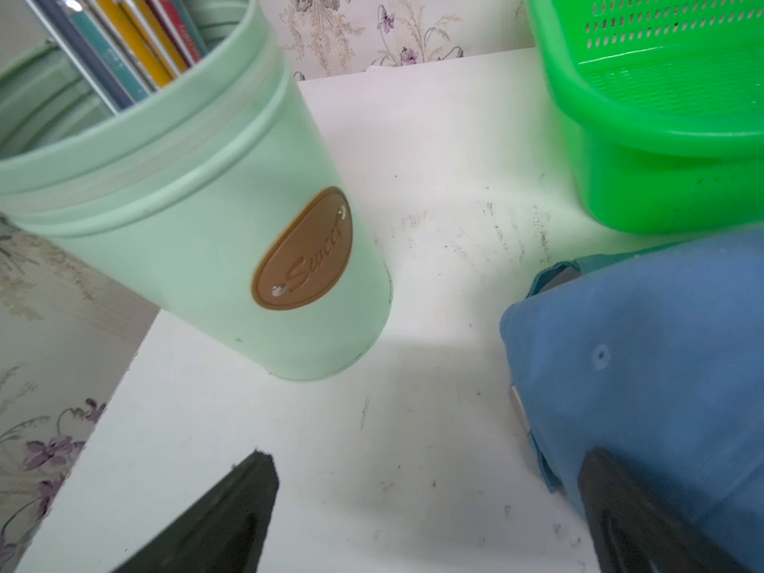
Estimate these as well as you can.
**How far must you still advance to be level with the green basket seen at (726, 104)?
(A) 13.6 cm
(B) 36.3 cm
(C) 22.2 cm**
C

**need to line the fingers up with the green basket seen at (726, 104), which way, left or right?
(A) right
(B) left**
A

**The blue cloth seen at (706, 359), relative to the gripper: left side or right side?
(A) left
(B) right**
B

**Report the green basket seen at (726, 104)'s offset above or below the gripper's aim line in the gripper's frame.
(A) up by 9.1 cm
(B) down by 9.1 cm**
A

